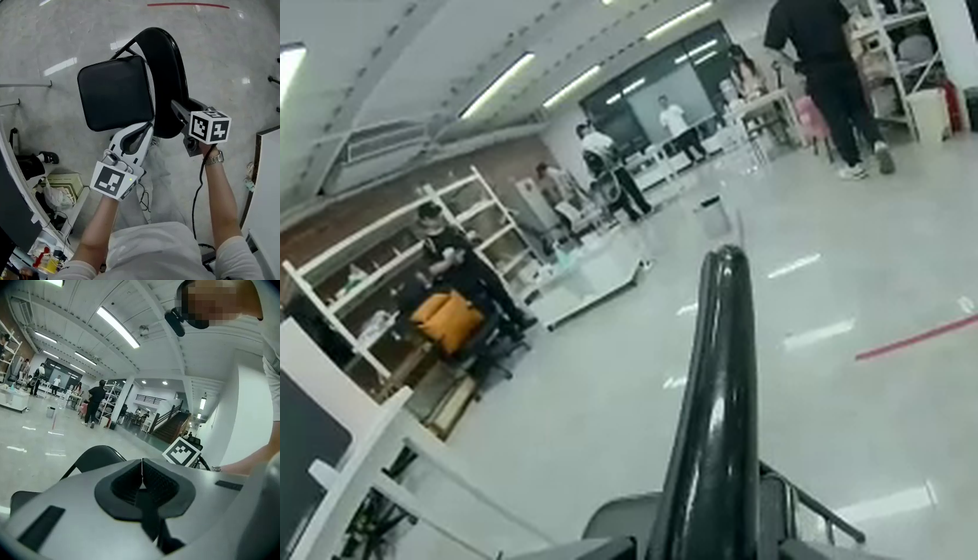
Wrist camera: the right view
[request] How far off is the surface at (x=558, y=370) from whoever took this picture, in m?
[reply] 2.40 m.
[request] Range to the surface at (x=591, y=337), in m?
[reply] 2.54 m.
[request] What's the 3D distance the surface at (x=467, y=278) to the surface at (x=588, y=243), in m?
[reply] 1.38 m.
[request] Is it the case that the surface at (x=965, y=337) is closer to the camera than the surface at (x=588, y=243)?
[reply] Yes.
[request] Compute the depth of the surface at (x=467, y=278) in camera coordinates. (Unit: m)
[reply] 3.57 m.
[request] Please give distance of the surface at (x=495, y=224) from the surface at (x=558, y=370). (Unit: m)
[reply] 3.32 m.
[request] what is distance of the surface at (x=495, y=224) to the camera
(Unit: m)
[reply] 5.09 m.
